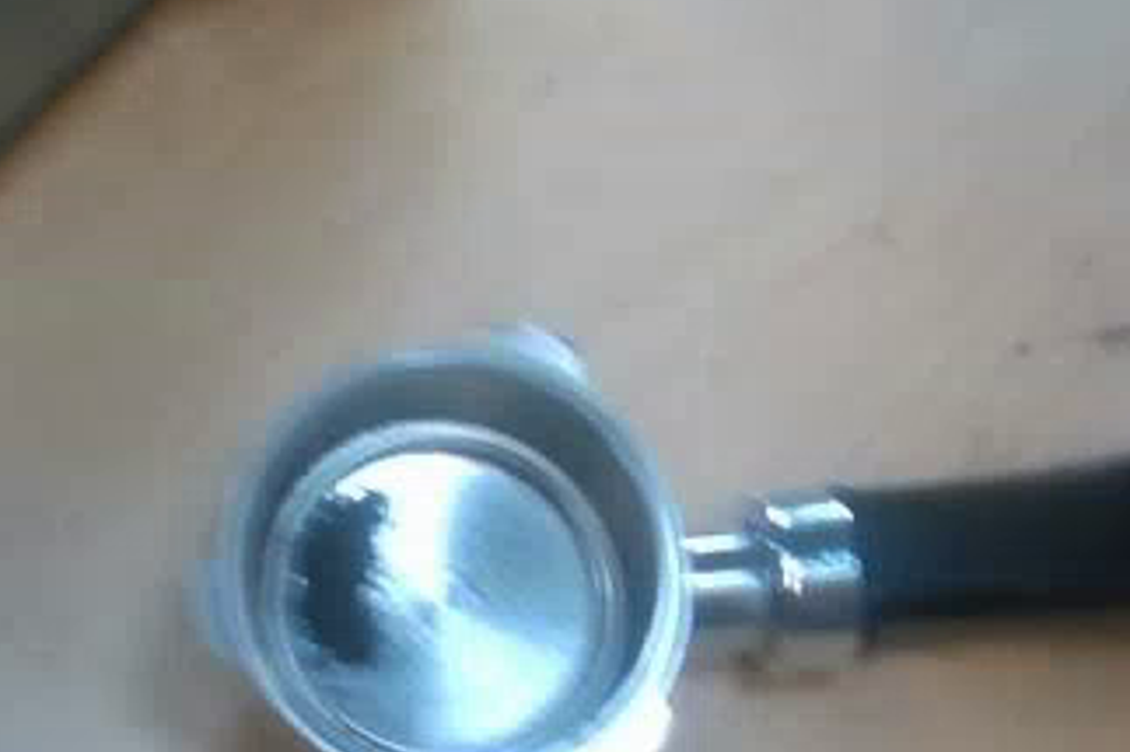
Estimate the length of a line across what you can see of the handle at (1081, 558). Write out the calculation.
Real span ≈ 2.1 cm
Edge pixels: (1070, 471), (1089, 613)
Span in the image = √((1089 − 1070)² + (613 − 471)²) = 143 px
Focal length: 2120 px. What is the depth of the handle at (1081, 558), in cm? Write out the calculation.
Depth = focal length × real span / span in the image = 2120 × 2.1 / 143 = 31.1 cm
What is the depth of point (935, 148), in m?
0.36
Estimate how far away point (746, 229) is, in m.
0.35
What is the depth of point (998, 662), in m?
0.32
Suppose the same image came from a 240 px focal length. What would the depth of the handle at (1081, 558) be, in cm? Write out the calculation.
Depth = focal length × real span / span in the image = 240 × 2.1 / 143 = 3.5 cm
